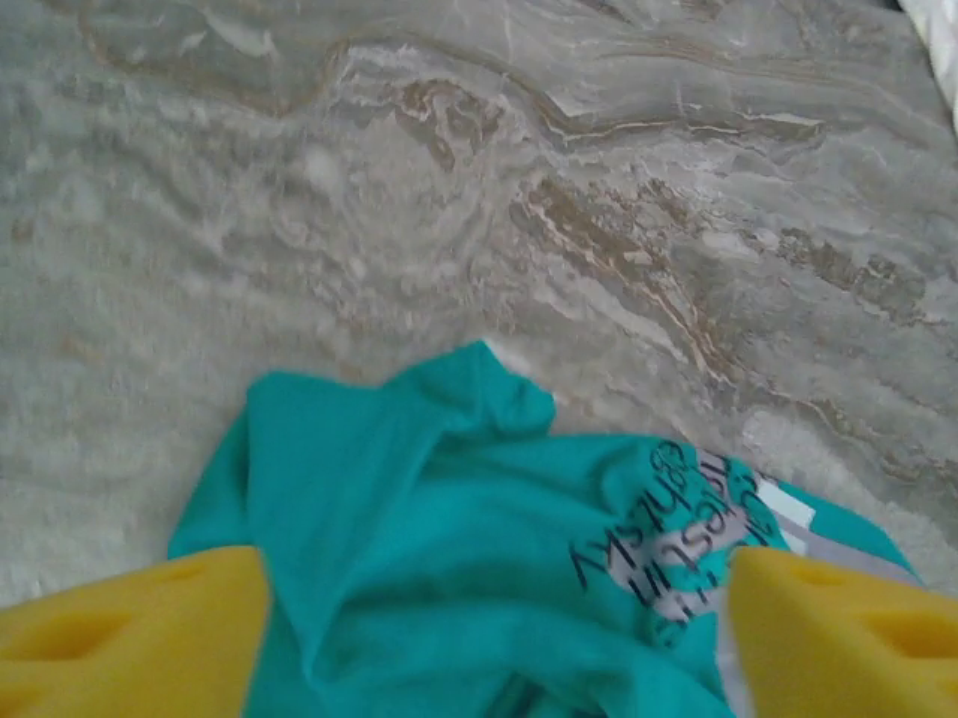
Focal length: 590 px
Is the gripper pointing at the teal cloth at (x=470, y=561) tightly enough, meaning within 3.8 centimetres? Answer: no
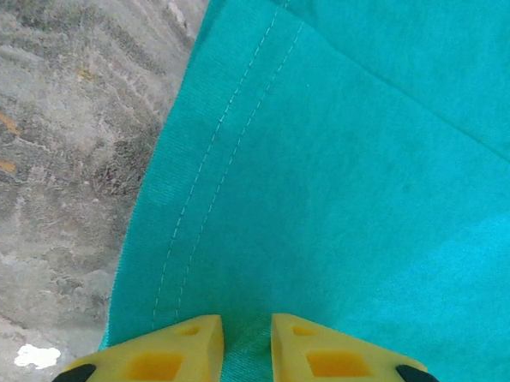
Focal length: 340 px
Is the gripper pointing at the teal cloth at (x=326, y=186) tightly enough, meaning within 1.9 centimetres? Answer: no
